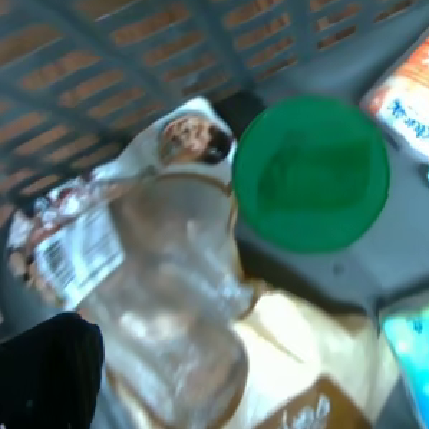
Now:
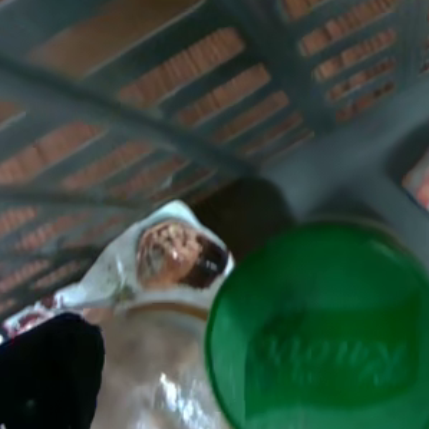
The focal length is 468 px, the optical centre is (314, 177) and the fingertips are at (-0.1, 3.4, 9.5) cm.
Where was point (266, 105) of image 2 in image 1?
[277, 22]
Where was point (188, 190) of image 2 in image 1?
[206, 91]
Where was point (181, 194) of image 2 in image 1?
[201, 93]
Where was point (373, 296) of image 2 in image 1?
[341, 139]
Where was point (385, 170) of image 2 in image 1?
[347, 93]
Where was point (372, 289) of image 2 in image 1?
[340, 135]
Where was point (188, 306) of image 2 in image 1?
[201, 175]
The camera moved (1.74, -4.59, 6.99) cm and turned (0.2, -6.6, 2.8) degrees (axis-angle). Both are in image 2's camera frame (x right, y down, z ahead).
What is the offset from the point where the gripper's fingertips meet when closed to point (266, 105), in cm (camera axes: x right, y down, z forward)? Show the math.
In image 1: (277, 22)
Lens distortion: small
With the camera's turn undone = (277, 22) rotated by (-0.2, 6.6, -2.8) degrees = (324, 25)
Shift in y = 25 - 105 = -80 px
Pixels from centre = 25 - 177 = -152 px
Depth = (focal length * move down - pixels from centre * move ahead) / shift = (468 * (-4.59) - (-152) * 6.99) / (-80) = (-2148.12 - (-1062.48)) / (-80) = -1085.64 / (-80) = 13.6 cm
Right of the camera = (x - centre x) * depth / focal length = (266 - 314) * 13.6 / 468 = -1.4 cm
Down from the camera = (y - centre y) * depth / focal length = (105 - 177) * 13.6 / 468 = -2.1 cm
From the fingertips = (right, down, depth) - fingertips = (-1.4, -2.1, 13.6) - (-0.1, 3.4, 9.5) = (-1.3, -5.5, 4.1) cm
Between the fingers? no
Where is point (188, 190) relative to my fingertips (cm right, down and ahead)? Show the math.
In image 1: (206, 91)
Lens distortion: small
With the camera's turn undone = (206, 91) rotated by (-0.2, 6.6, -2.8) degrees = (258, 98)
Shift in y = 98 - 190 = -92 px
Pixels from centre = 98 - 177 = -79 px
Depth = (focal length * move down - pixels from centre * move ahead) / shift = (468 * (-4.59) - (-79) * 6.99) / (-92) = (-2148.12 - (-552.21)) / (-92) = -1595.91 / (-92) = 17.3 cm
Right of the camera = (x - centre x) * depth / focal length = (188 - 314) * 17.3 / 468 = -4.7 cm
Down from the camera = (y - centre y) * depth / focal length = (190 - 177) * 17.3 / 468 = 0.5 cm
From the fingertips = (right, down, depth) - fingertips = (-4.7, 0.5, 17.3) - (-0.1, 3.4, 9.5) = (-4.6, -2.9, 7.8) cm
Between the fingers? no
